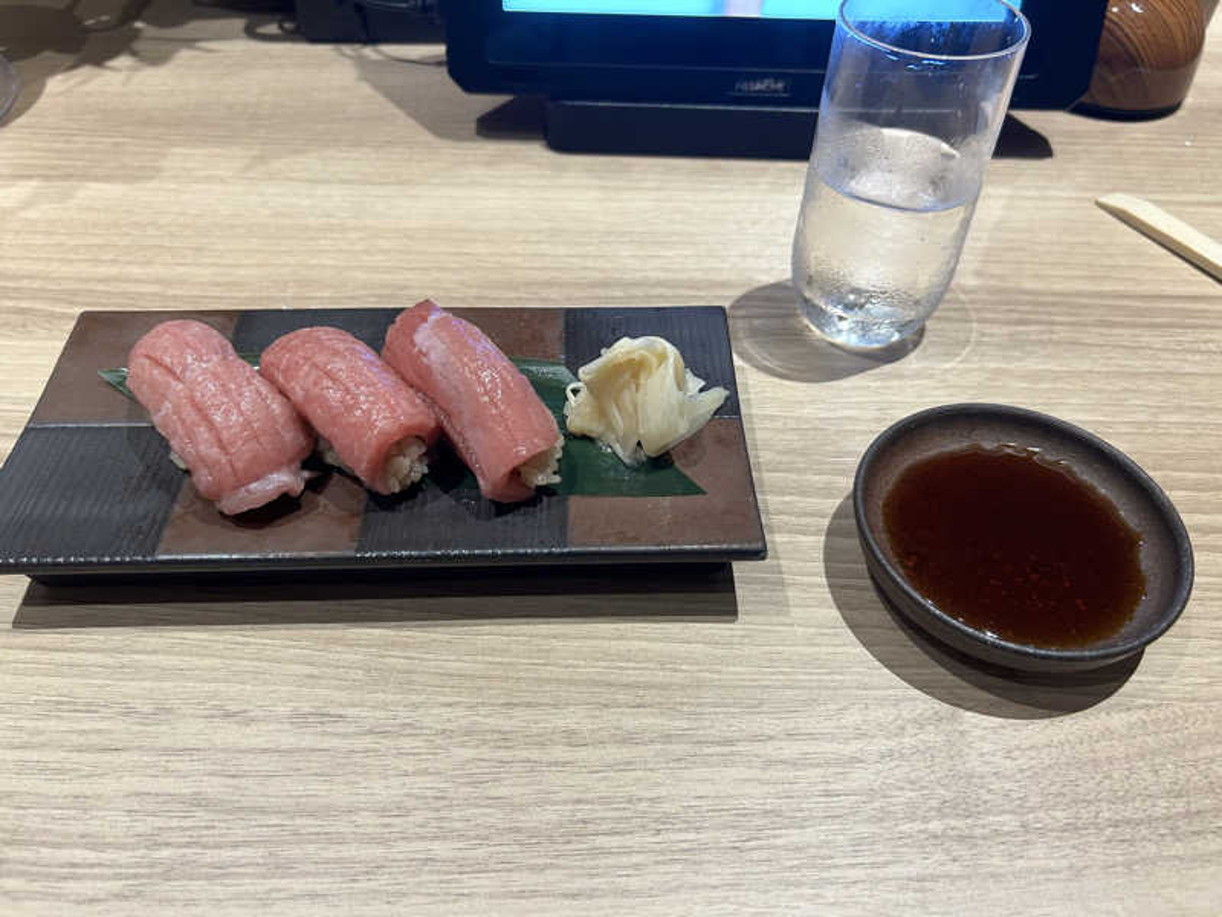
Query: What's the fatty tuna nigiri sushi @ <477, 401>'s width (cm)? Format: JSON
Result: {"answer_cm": 2.7}
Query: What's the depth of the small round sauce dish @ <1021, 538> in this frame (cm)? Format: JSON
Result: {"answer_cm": 33.3}
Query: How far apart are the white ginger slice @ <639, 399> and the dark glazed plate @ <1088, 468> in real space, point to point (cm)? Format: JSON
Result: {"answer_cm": 13.4}
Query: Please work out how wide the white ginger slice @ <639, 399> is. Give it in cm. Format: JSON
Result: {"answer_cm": 4.7}
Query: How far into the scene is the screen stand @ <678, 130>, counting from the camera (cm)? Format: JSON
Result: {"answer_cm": 51.9}
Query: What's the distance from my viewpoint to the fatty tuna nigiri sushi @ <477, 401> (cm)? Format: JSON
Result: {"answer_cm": 33.9}
